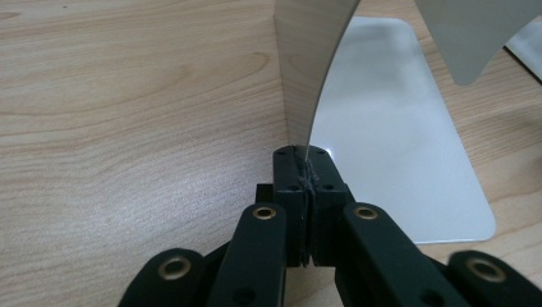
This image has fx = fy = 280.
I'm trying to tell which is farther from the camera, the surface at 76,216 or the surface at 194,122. The surface at 194,122.
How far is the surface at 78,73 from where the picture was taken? 12.9 centimetres.
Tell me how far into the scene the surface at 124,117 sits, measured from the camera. 12.1 centimetres.
